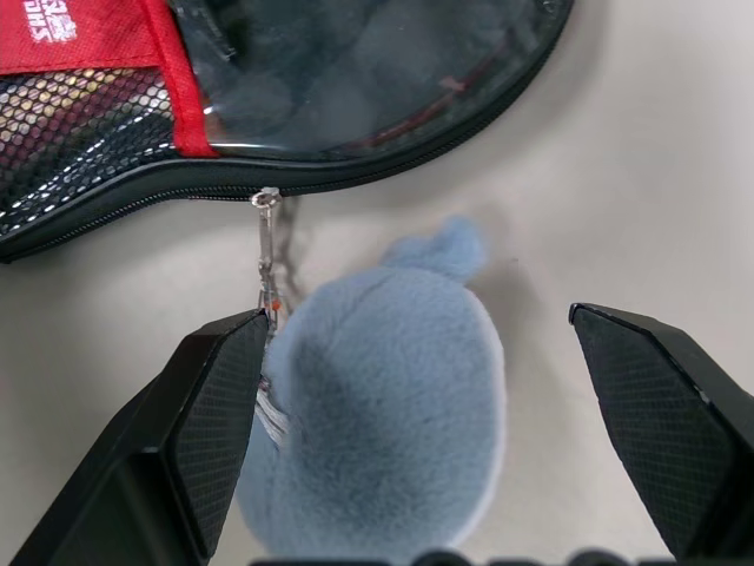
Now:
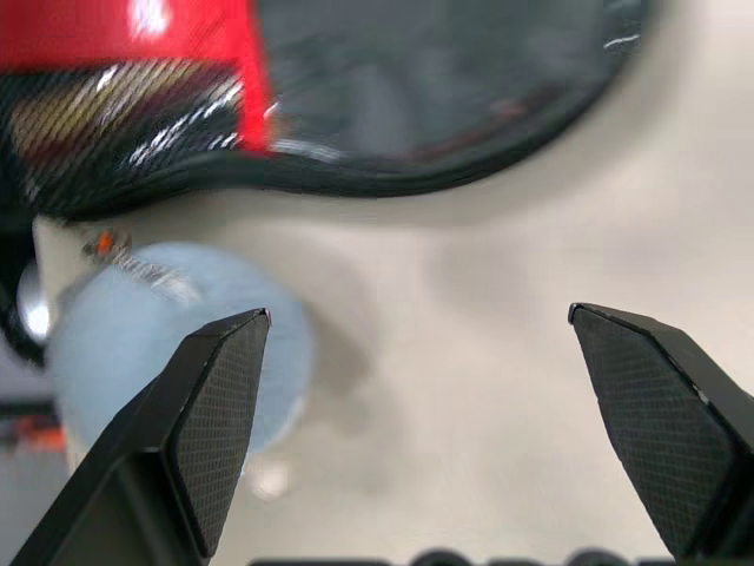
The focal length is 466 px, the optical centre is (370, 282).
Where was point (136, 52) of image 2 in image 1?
[37, 65]
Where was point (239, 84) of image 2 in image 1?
[163, 92]
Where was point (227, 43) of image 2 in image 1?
[143, 45]
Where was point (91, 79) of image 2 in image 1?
out of view
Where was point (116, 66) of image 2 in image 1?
[18, 84]
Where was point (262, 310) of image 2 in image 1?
on the gripper
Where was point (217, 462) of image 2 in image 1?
on the gripper
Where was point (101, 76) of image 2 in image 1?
[3, 96]
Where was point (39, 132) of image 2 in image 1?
out of view
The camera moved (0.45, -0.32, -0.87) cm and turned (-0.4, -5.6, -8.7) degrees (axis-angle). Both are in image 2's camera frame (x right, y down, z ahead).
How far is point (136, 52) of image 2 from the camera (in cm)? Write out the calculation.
In image 1: (37, 65)
Lens distortion: small
Corrected for the turn = (37, 65) rotated by (0.4, 5.6, 8.7) degrees = (134, 32)
Shift in y = 32 - 52 = -20 px
Pixels from centre = 32 - 282 = -250 px
Depth = (focal length * move down - pixels from centre * move ahead) / shift = (466 * (-0.32) - (-250) * (-0.87)) / (-20) = (-149.12 - 217.5) / (-20) = -366.62 / (-20) = 18.3 cm
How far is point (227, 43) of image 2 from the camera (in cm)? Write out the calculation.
In image 1: (143, 45)
Lens distortion: small
Corrected for the turn = (143, 45) rotated by (0.4, 5.6, 8.7) degrees = (233, 23)
Shift in y = 23 - 43 = -20 px
Pixels from centre = 23 - 282 = -259 px
Depth = (focal length * move down - pixels from centre * move ahead) / shift = (466 * (-0.32) - (-259) * (-0.87)) / (-20) = (-149.12 - 225.33) / (-20) = -374.45 / (-20) = 18.7 cm
